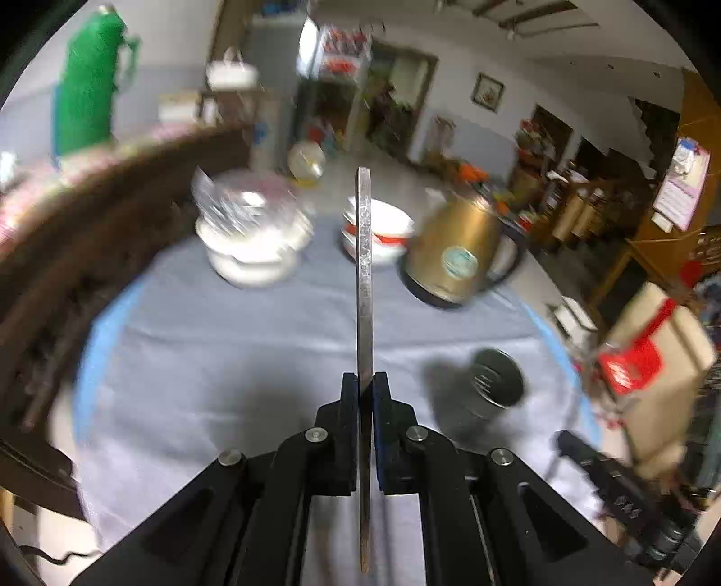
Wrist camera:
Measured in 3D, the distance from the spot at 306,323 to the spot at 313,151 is 91.0 in.
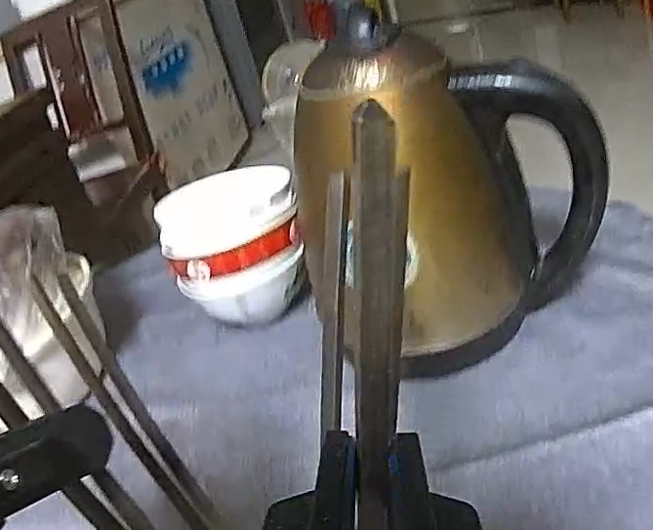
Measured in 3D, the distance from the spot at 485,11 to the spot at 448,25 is 17.5 in.
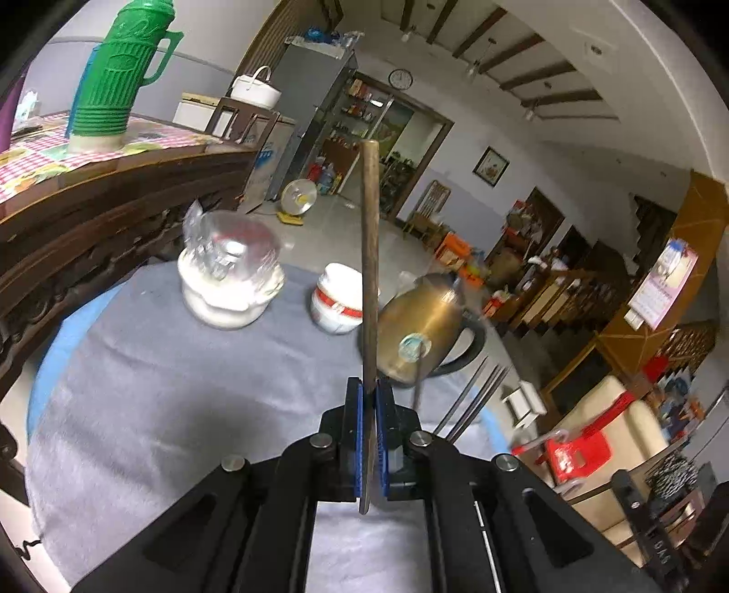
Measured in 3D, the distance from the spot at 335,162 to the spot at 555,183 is 154.7 in.
